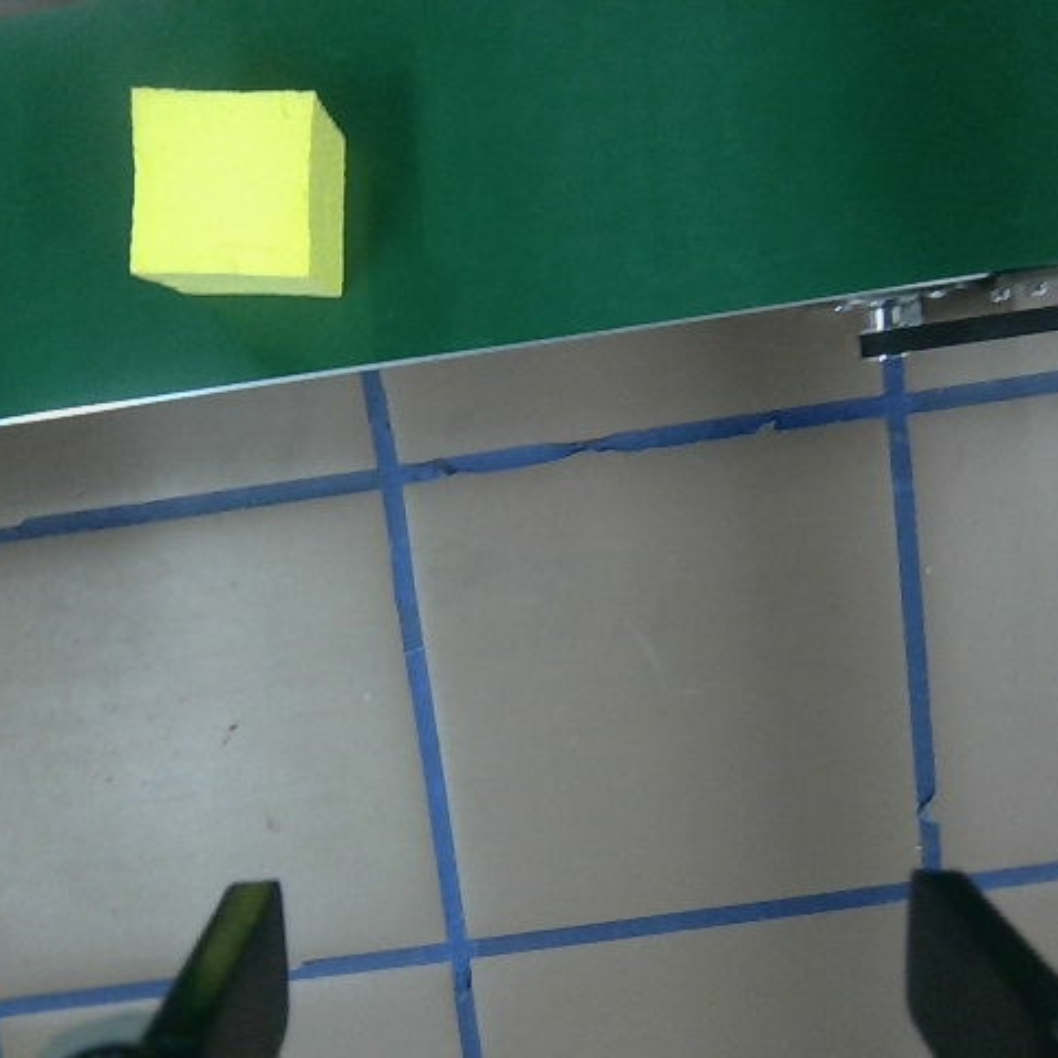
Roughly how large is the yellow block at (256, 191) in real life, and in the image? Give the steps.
True size ≈ 7.5 cm
Endpoints: (135, 191), (342, 191)
Size in pixels = 342 − 135 = 207 px
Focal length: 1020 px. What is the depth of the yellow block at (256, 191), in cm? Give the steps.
Depth = focal length × true size / size in pixels = 1020 × 7.5 / 207 = 37.0 cm
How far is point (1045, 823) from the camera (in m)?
0.52
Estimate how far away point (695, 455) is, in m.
0.50
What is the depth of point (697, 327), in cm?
49.1
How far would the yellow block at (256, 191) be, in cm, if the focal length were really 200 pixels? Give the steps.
Depth = focal length × true size / size in pixels = 200 × 7.5 / 207 = 7.2 cm
